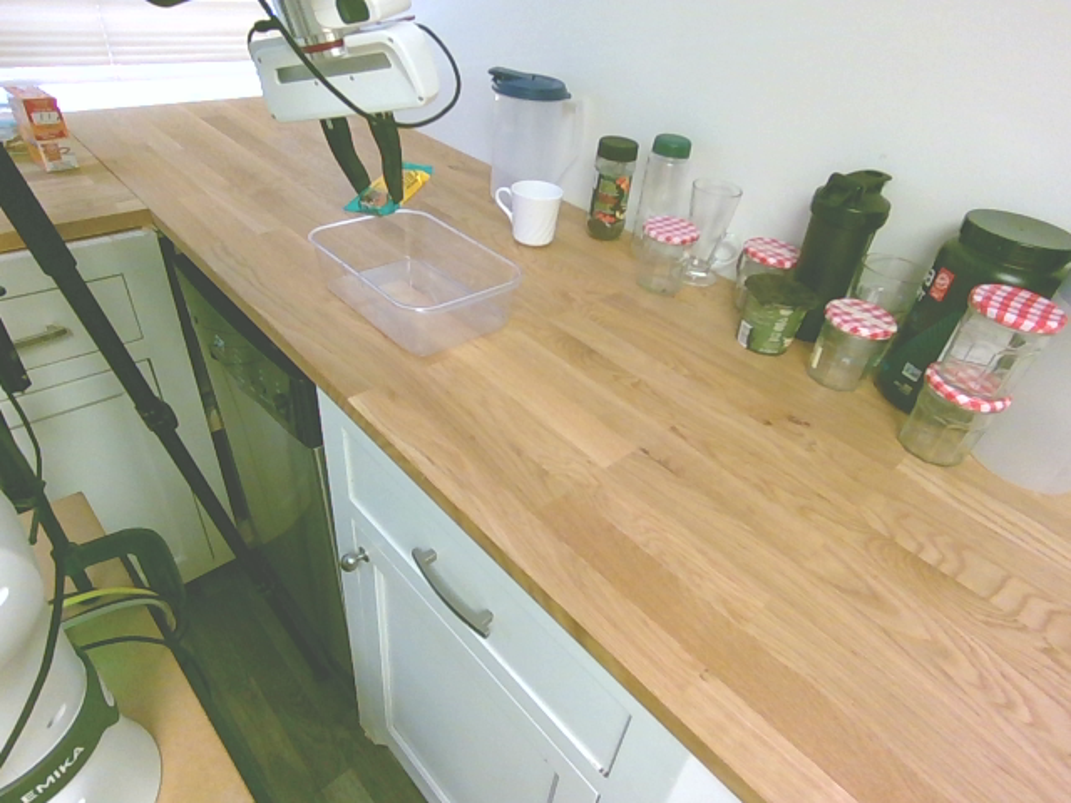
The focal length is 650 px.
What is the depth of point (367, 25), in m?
0.603
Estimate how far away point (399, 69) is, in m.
0.625
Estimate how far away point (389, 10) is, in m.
0.594
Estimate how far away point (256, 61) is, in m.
0.674
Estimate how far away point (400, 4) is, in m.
0.608
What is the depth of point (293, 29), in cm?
61.0
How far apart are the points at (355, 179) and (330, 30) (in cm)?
15.8
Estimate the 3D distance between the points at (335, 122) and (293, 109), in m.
0.046
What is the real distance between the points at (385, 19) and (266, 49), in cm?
15.1
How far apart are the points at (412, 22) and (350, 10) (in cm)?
6.0
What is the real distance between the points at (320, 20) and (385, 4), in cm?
6.4
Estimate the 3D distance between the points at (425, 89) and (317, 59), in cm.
11.9
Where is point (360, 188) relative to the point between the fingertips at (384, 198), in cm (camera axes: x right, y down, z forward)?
-2.4, -0.8, -1.1
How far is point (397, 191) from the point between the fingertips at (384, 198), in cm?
2.8
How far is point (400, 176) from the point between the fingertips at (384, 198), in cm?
3.6
